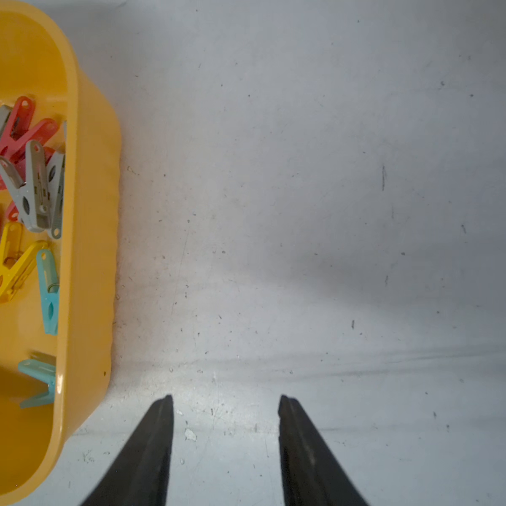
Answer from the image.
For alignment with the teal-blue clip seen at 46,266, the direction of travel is left.
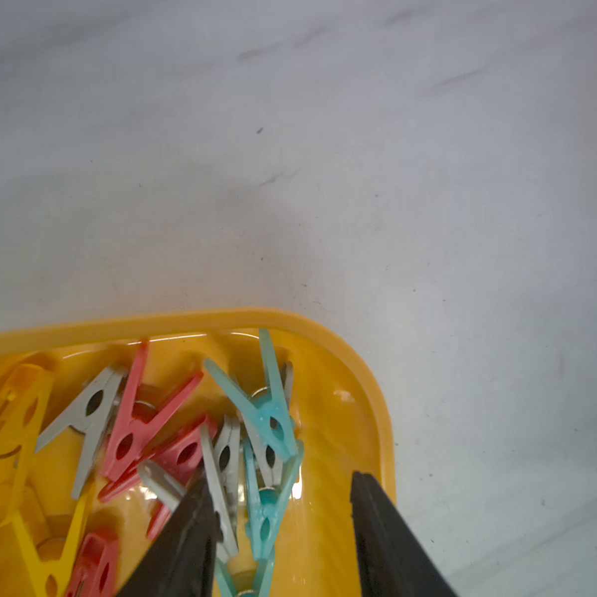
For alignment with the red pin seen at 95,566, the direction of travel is left.
